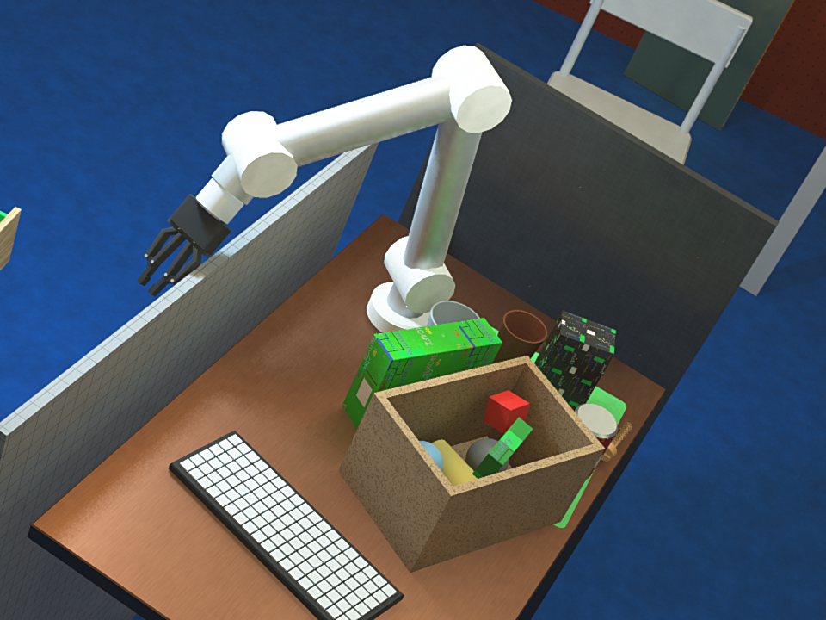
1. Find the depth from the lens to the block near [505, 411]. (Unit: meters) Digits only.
2.37
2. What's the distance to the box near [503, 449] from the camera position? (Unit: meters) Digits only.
2.31
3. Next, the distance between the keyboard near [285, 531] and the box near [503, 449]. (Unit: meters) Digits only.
0.34
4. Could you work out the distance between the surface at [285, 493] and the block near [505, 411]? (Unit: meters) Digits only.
0.36
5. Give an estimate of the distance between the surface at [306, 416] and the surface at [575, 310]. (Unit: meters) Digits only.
0.75
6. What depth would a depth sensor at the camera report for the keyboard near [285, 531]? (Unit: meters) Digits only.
2.22
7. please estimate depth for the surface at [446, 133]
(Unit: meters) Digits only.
2.38
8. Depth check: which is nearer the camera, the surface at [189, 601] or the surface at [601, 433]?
surface at [189, 601]
